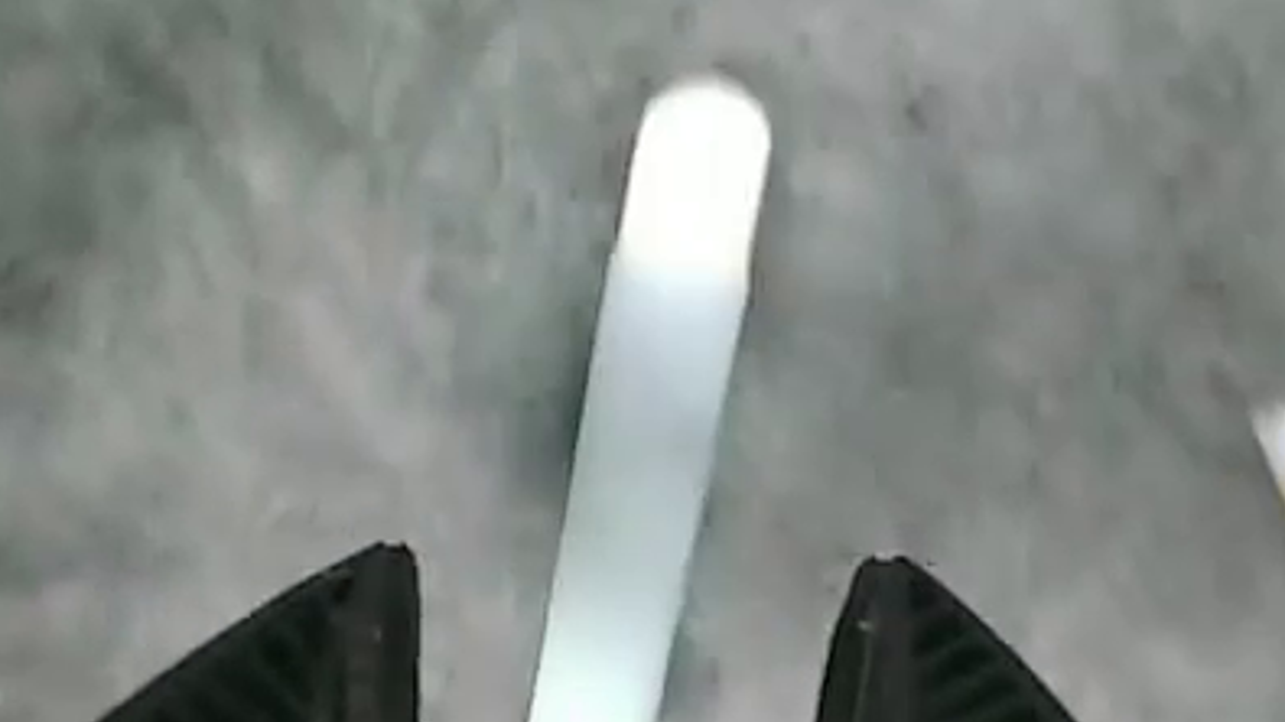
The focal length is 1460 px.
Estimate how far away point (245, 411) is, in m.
0.14
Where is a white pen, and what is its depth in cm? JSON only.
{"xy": [681, 274], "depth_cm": 13.1}
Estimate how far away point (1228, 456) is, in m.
0.14
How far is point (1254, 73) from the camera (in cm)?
12.6
